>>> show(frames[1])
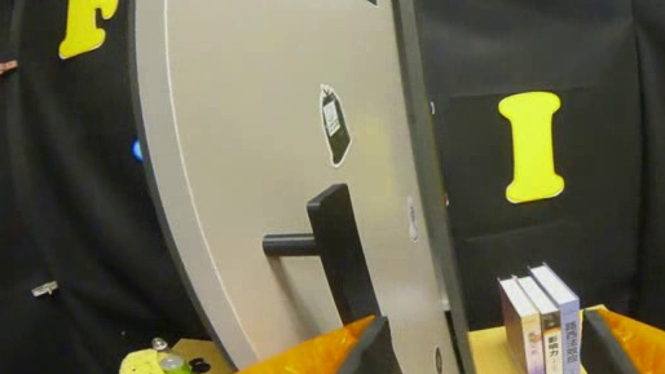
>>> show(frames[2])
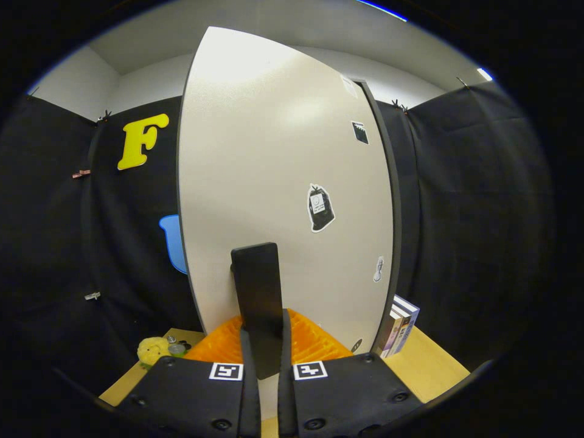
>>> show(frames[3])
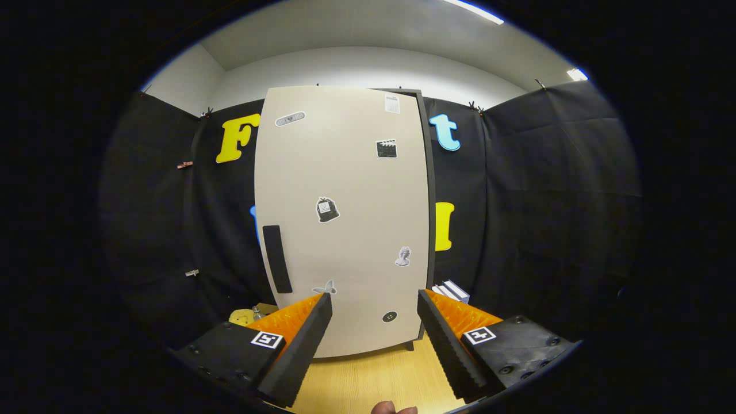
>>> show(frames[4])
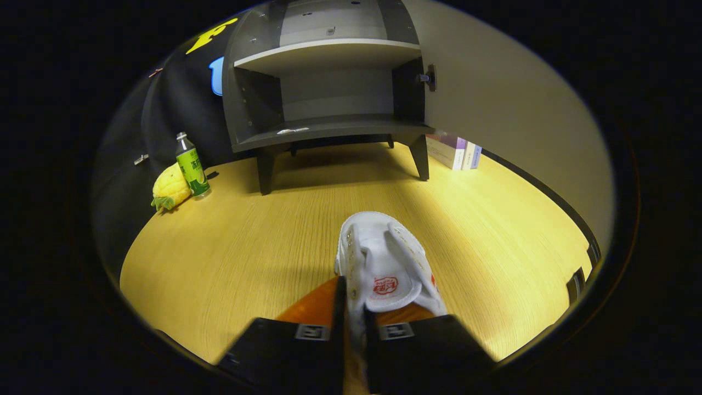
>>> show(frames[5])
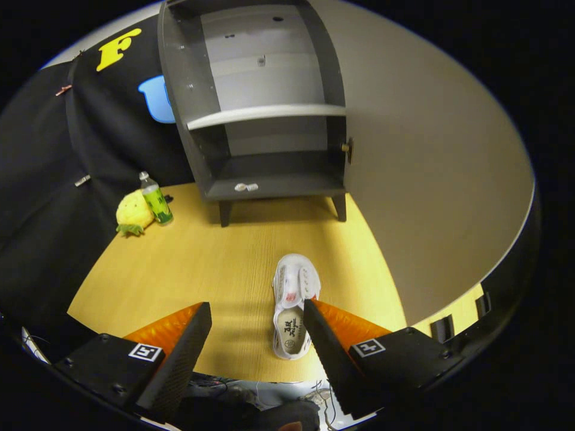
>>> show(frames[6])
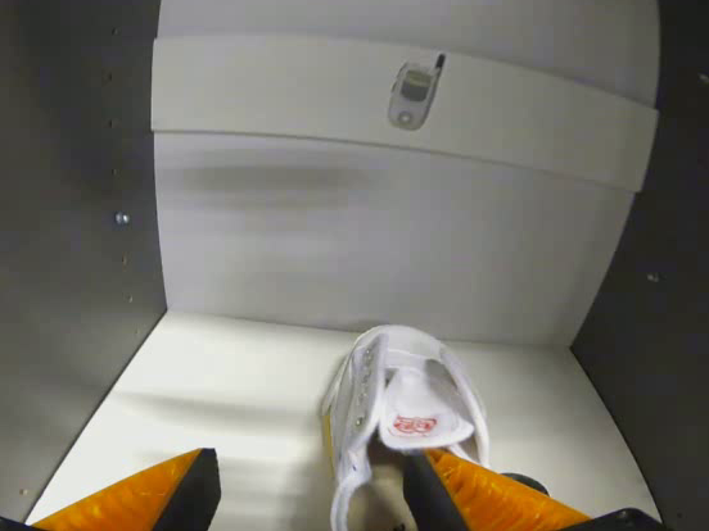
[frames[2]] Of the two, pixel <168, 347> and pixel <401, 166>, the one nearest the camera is pixel <168, 347>.
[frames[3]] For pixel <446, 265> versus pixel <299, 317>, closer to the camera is pixel <299, 317>.
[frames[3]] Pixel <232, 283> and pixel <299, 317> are 104 cm apart.
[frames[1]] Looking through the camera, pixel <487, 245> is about 93 cm away.
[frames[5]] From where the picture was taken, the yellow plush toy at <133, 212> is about 51 cm away.
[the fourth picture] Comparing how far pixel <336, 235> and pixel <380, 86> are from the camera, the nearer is pixel <336, 235>.
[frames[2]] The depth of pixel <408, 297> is 87 cm.
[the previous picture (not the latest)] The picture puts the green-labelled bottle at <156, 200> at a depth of 53 cm.
